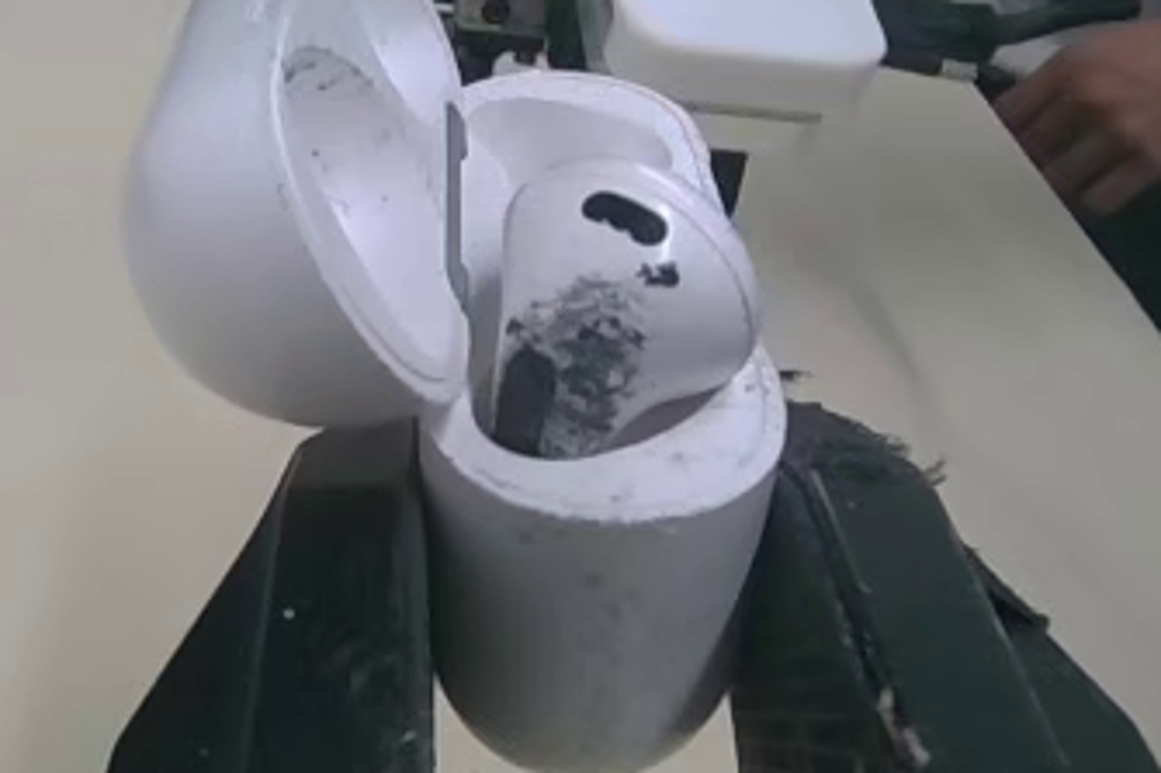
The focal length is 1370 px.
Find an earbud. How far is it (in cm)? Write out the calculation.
Location: (625, 272)
Endpoints: (622, 437), (639, 163)
Size in pixels = √((639 − 622)² + (437 − 163)²) = 275 px
True size ≈ 1.5 cm
Depth = focal length × true size / size in pixels = 1370 × 1.5 / 275 = 7.5 cm
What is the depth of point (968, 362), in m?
0.35
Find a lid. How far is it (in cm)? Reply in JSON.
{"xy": [296, 199], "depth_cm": 6.7}
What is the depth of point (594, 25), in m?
0.23
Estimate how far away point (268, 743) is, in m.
0.06
